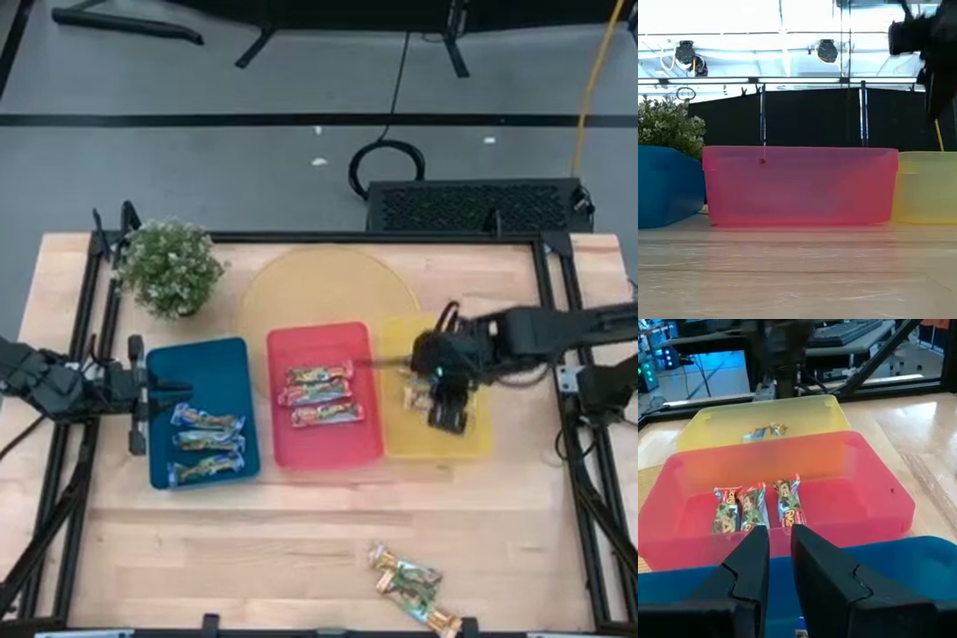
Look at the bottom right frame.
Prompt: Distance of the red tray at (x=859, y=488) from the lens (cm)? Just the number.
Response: 41.6

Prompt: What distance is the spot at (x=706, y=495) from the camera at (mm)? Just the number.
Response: 432

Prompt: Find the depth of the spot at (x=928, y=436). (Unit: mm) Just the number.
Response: 549

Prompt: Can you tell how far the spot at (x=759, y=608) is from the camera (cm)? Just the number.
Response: 6.3

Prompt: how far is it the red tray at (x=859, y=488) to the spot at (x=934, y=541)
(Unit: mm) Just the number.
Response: 182

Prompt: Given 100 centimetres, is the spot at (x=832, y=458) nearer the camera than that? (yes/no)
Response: yes

